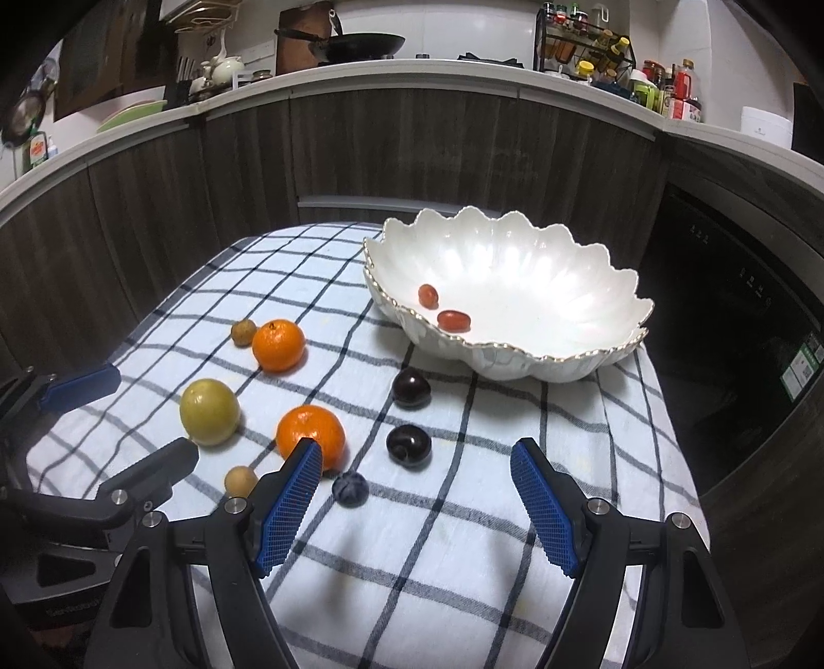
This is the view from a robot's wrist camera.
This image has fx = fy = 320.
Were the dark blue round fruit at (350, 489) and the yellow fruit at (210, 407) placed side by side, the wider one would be the yellow fruit.
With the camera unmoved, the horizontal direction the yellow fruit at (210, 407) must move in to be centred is right.
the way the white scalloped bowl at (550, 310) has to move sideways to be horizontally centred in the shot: left.
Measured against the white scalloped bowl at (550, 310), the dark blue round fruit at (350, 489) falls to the left in the image.
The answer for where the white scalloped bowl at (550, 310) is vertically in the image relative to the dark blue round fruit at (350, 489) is up.
